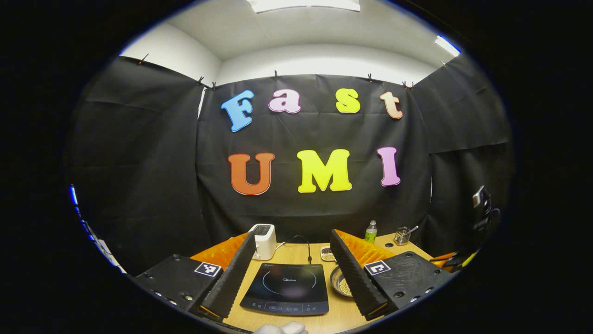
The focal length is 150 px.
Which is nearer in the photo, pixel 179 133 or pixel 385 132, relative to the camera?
pixel 179 133

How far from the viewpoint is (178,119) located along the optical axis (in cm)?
75.8

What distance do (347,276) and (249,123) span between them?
1.069 metres

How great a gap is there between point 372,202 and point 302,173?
0.539 metres

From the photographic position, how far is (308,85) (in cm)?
95.8

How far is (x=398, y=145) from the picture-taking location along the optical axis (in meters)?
0.907

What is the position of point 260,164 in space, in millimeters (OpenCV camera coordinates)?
(-229, -33, 961)

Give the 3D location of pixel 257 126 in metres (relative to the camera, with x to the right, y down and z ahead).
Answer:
(-0.260, -0.335, 0.971)

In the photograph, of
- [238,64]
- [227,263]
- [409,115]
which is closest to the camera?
[227,263]

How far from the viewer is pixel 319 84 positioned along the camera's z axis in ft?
3.130

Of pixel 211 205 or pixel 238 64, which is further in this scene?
pixel 238 64

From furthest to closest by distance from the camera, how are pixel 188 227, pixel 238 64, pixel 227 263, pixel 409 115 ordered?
pixel 238 64 → pixel 409 115 → pixel 188 227 → pixel 227 263

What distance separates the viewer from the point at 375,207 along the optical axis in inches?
35.26

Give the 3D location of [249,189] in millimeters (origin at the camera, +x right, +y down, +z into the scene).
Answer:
(-300, 153, 953)

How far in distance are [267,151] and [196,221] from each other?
77.3 centimetres

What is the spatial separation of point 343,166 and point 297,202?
1.323 feet

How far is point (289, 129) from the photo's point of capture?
3.148ft

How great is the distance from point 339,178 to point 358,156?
215mm

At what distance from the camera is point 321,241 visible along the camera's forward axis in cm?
90.9

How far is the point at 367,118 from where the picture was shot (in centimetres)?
92.8

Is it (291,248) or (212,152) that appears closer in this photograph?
(291,248)

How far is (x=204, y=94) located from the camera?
0.999 meters

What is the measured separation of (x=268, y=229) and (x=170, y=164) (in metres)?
0.772
